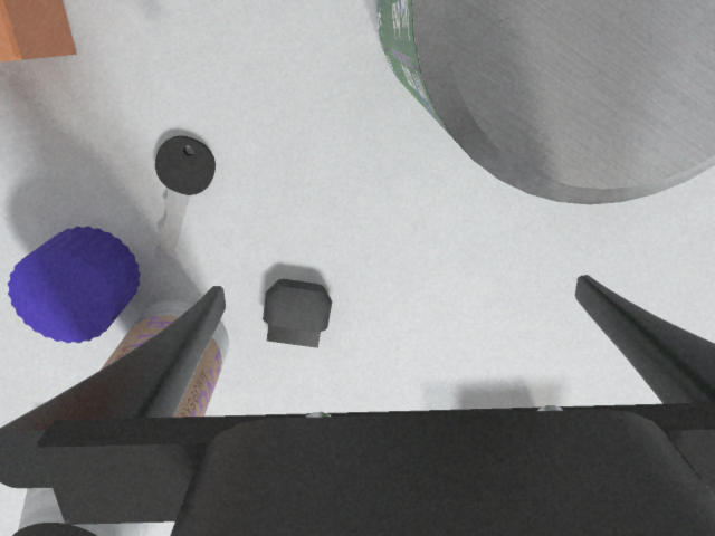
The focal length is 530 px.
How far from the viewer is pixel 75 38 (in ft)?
0.619

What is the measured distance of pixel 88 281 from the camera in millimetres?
199

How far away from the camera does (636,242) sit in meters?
0.225

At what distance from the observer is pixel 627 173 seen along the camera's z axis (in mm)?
87

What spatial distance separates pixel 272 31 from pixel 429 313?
5.19 inches

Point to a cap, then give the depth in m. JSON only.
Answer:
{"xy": [74, 285], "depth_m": 0.200}

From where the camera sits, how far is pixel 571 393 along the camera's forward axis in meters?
0.257

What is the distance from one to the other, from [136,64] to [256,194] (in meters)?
0.063

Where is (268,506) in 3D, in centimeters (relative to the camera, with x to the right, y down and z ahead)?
(-1.0, 2.8, 6.1)

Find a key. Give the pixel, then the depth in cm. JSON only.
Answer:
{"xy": [181, 184], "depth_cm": 20.8}

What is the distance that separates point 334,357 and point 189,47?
5.64 inches

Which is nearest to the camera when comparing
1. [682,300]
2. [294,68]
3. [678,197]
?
[294,68]

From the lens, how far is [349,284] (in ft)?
0.758

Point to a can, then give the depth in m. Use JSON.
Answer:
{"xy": [564, 88], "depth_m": 0.081}

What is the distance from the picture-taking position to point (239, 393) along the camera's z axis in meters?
0.255

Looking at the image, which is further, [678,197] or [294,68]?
[678,197]

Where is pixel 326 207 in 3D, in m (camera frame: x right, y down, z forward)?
(-0.013, -0.025, 0.216)

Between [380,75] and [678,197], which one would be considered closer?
[380,75]

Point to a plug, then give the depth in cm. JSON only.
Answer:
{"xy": [296, 313], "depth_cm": 22.5}

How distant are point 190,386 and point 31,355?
10.3 cm

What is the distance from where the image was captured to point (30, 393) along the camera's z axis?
25.3 cm
